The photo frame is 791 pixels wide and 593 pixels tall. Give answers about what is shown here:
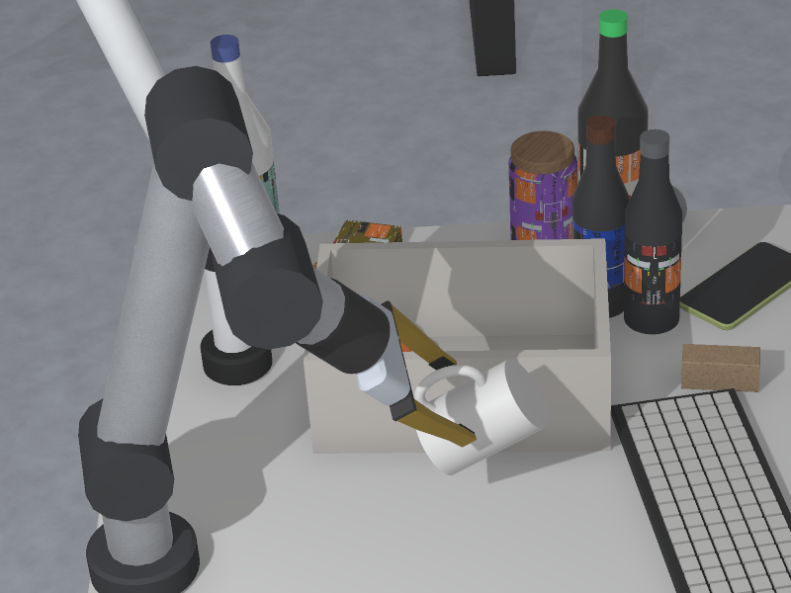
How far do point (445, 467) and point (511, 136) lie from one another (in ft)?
7.996

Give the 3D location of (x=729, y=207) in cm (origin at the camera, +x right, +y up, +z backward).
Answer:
(65.4, 17.5, -410.2)

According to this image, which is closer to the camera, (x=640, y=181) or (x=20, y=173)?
(x=640, y=181)

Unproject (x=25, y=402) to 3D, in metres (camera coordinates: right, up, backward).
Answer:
(-0.661, -0.190, -3.733)

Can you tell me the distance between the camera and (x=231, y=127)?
168.5cm

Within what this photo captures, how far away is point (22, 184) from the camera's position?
4317 millimetres

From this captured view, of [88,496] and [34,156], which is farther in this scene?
[34,156]

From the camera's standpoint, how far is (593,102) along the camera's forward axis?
2241mm

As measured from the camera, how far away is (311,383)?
2067 millimetres

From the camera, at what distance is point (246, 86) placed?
458.6cm

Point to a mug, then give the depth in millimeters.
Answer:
[483,410], 1945 millimeters

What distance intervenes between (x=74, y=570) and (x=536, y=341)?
137.1cm

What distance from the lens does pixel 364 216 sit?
414.8 cm

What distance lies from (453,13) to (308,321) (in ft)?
10.387

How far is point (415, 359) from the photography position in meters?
2.042

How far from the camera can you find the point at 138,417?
1851 millimetres

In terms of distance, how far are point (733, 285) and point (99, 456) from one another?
783 millimetres

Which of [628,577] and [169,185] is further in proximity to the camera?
[628,577]

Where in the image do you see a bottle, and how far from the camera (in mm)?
[603, 205], 2191 mm
